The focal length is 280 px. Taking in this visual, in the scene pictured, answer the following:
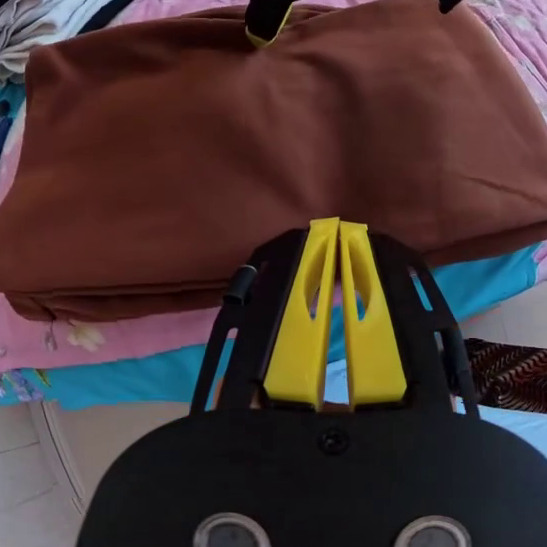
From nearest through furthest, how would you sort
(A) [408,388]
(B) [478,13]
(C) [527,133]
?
(A) [408,388], (C) [527,133], (B) [478,13]

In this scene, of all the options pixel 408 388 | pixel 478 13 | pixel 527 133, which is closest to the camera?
pixel 408 388

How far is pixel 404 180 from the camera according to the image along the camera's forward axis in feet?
0.586

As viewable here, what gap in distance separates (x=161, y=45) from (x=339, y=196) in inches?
7.63

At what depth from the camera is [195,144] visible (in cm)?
18.8

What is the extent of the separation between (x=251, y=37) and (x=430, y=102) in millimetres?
161

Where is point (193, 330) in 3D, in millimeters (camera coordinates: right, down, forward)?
(-66, 47, 231)

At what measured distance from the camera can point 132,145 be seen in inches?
7.19

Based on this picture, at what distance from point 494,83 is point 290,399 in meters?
0.293

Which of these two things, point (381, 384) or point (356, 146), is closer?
point (381, 384)

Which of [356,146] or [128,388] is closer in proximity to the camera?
[356,146]

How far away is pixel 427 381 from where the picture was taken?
6.1cm

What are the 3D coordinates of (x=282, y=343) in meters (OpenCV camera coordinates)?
(0.002, 0.019, 0.077)

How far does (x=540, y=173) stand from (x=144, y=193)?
311 millimetres

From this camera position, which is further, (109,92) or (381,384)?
(109,92)

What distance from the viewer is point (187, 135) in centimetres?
18.7

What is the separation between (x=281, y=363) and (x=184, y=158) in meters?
0.167

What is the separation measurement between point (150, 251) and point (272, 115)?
0.435 ft

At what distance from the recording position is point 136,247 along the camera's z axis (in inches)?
7.20

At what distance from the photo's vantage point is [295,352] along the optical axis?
0.246ft

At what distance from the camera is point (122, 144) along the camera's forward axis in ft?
0.597

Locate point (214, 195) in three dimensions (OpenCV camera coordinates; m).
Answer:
(-0.042, -0.052, 0.190)

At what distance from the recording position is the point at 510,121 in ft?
0.516
